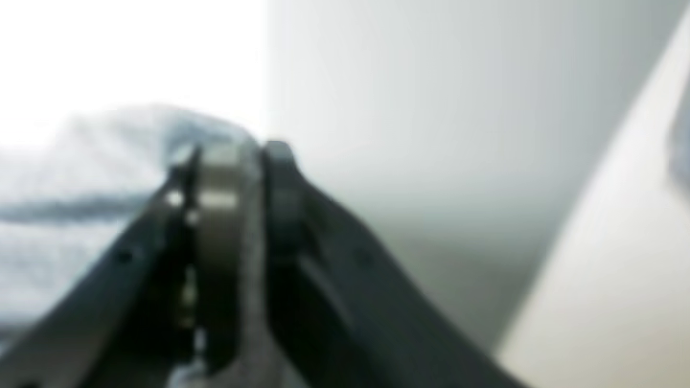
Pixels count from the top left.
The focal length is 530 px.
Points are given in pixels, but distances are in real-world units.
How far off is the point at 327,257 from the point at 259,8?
roughly 22.7 cm
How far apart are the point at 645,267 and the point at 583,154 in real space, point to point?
roughly 4.6 cm
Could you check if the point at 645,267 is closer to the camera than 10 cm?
no
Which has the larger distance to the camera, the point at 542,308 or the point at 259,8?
the point at 259,8
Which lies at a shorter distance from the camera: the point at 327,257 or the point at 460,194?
the point at 327,257
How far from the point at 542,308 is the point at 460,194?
roughly 5.1 cm
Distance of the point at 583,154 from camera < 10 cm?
no
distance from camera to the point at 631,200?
roughly 21.4 cm
